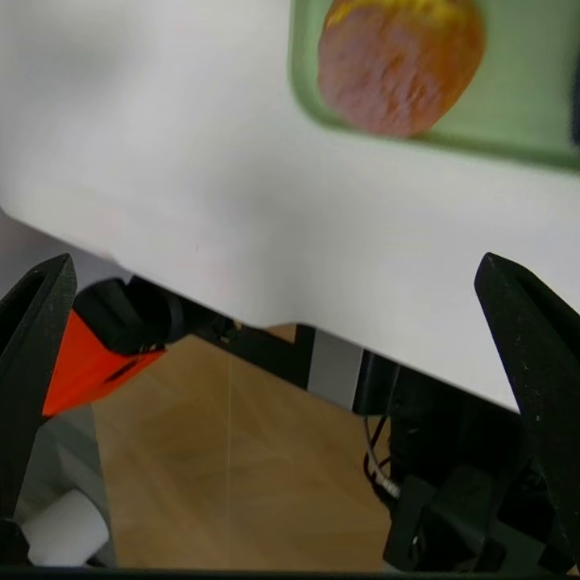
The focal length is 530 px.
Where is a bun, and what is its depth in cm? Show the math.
Location: (400, 61)
Endpoints: (317, 69), (477, 69)
Span in the image = 477 - 317 = 160 px
Real span ≈ 7.1 cm
Depth = focal length × real span / span in the image = 530 × 7.1 / 160 = 23.5 cm
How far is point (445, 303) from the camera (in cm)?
30.9
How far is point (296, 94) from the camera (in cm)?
32.3
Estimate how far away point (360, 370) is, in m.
0.517
